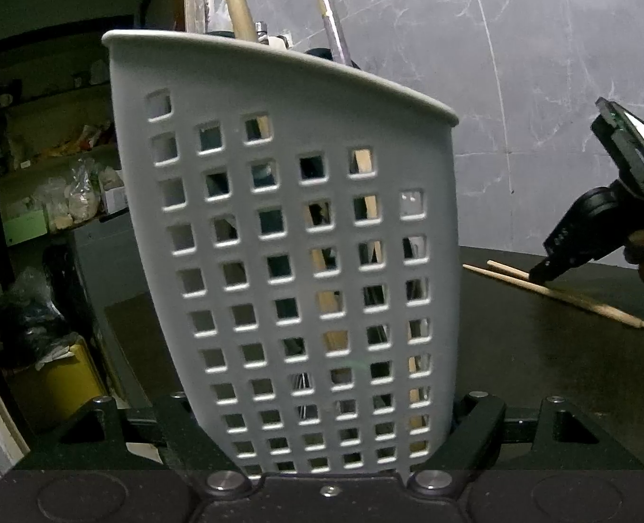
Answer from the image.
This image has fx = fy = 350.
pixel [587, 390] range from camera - 161 millimetres.
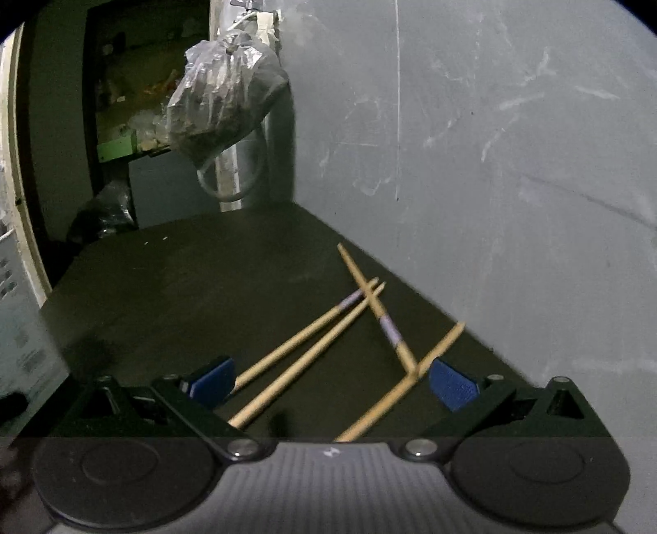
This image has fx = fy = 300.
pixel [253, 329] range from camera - 264 millimetres.
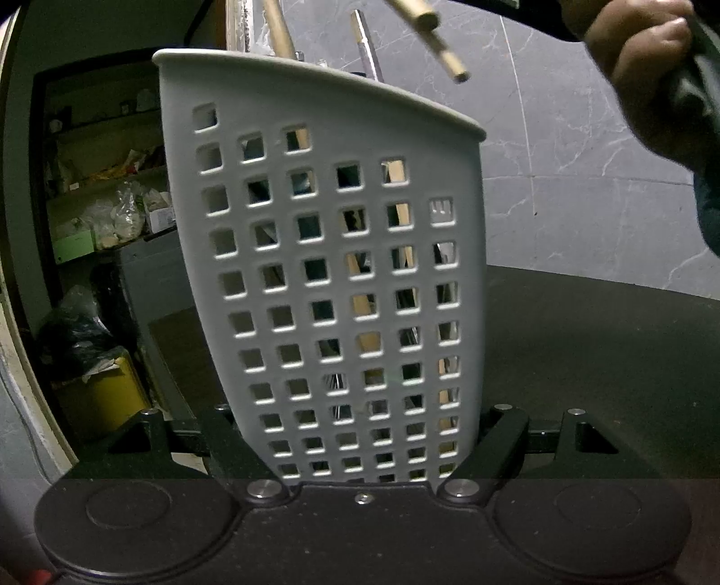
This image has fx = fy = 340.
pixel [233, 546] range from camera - 42 millimetres.
